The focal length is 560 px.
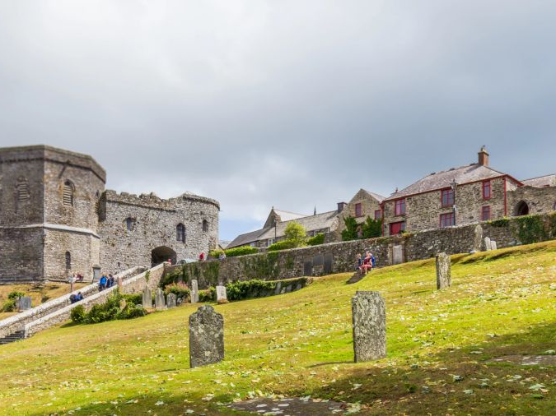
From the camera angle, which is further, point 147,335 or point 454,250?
point 454,250

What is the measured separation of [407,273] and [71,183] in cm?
4071

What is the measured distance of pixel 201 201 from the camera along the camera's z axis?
7294cm

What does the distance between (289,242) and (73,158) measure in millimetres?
24979

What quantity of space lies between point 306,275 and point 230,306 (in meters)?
8.50

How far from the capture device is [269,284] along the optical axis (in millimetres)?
37321

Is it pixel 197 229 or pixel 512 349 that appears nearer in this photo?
pixel 512 349

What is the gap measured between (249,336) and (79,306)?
67.7 ft

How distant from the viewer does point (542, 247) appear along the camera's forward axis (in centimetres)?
2918

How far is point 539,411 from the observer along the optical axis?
7.66 metres

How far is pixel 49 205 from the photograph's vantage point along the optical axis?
5648cm

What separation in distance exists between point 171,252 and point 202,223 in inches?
226

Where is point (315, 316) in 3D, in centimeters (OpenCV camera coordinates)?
(146, 423, 2203)

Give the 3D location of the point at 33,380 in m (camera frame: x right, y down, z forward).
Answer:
(-7.10, 5.02, 15.89)

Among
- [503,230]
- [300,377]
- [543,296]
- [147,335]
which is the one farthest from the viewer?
[503,230]

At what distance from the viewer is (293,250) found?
4216 centimetres

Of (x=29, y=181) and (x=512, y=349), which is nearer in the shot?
(x=512, y=349)

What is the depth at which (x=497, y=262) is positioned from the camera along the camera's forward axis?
27990mm

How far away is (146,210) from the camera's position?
67.9 meters

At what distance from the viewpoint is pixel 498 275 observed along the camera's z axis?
2403 cm

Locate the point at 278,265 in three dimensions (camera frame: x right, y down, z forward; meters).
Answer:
(0.04, 4.42, 42.78)

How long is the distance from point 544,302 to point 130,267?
5447 cm

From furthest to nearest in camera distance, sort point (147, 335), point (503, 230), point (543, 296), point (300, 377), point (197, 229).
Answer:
point (197, 229)
point (503, 230)
point (147, 335)
point (543, 296)
point (300, 377)
